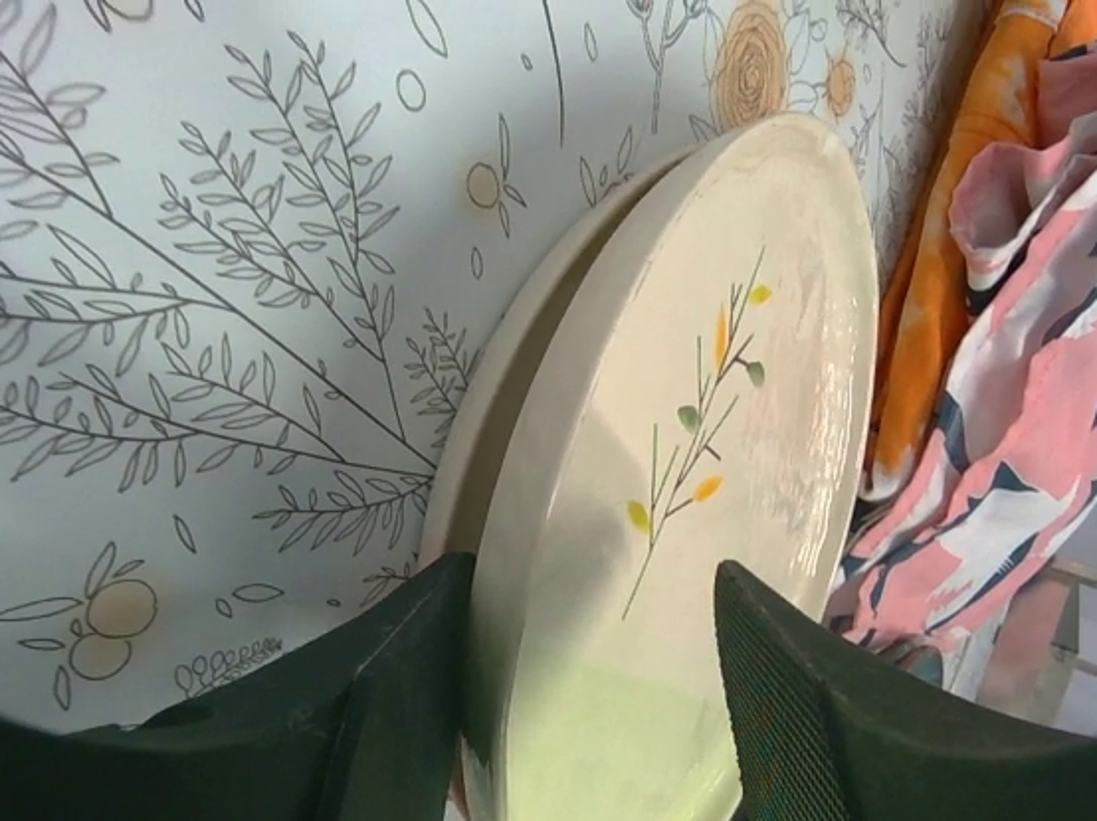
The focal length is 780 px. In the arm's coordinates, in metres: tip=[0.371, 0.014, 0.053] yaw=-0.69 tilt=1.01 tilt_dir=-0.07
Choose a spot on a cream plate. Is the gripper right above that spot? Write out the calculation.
Cream plate: at (694, 420)
Where the gripper would land: (460, 528)
Offset right in the picture ≈ 0.065 m
Offset up in the picture ≈ 0.014 m
Picture right, in the arm's axes = (cos(yaw), sin(yaw)) = (cos(-0.69), sin(-0.69)) = (0.771, -0.637)
Picture up, in the arm's axes = (-sin(yaw), cos(yaw)) = (0.637, 0.771)
Move = offset right × picture right + offset up × picture up = 0.065 × (0.771, -0.637) + 0.014 × (0.637, 0.771) = (0.059, -0.031) m
Goal = tip + move = (0.371, 0.014) + (0.059, -0.031) = (0.430, -0.017) m
Length of the move = √(0.059² + (-0.031)²) = 0.067 m
Lined up (within 0.02 m)? 0.067 ≥ 0.02, so no
